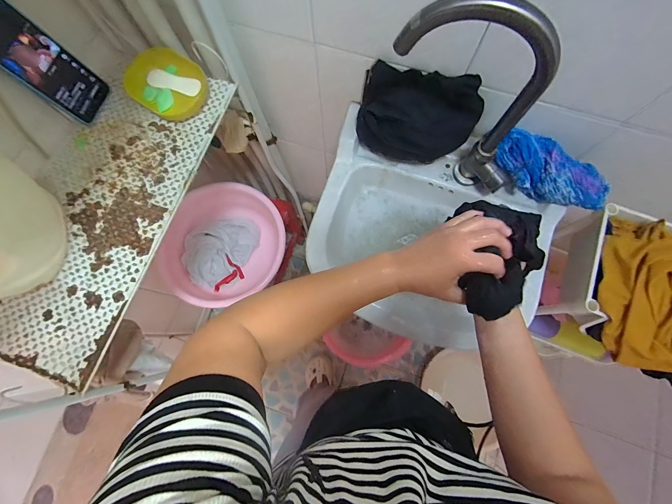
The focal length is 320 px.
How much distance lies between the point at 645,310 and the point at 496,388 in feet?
1.09

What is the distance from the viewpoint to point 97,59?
0.58 meters

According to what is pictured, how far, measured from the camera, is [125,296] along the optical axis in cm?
46.4

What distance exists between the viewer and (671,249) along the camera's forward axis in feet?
1.70

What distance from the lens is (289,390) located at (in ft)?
4.41

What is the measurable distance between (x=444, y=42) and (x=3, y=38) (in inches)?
24.67

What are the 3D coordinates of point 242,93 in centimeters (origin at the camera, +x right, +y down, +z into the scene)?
(-17.5, -29.9, 59.4)

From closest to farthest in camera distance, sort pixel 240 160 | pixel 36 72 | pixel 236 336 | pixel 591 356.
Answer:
1. pixel 236 336
2. pixel 36 72
3. pixel 591 356
4. pixel 240 160

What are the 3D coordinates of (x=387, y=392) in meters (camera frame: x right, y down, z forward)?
(0.074, 0.202, 0.452)

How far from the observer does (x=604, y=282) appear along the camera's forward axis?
1.751ft

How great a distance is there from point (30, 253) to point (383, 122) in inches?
22.67

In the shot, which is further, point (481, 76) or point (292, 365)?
point (292, 365)

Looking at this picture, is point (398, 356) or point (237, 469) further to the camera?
point (398, 356)

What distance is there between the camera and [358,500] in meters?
0.20

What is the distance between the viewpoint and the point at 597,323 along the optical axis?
1.842 feet

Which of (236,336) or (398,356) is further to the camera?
(398,356)

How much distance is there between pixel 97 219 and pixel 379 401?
51.5cm

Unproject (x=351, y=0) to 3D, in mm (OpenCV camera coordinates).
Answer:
(22, -366, 460)

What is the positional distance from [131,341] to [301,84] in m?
0.61

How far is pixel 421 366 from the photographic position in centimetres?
132.8

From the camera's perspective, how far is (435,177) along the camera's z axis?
638 millimetres

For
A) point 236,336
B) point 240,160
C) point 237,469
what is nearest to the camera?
point 237,469

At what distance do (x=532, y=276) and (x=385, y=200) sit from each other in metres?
0.32
